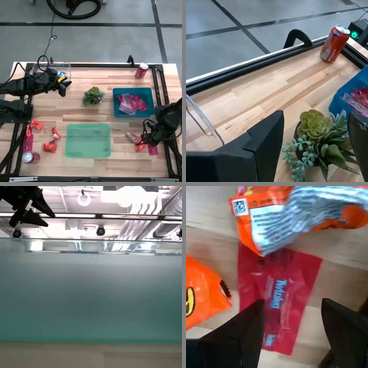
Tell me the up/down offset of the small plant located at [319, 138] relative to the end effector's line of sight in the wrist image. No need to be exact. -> It's 128 millimetres down.
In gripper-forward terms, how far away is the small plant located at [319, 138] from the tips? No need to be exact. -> 157 millimetres or so.
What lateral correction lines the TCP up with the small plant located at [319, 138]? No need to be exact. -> Something like 20 millimetres right.
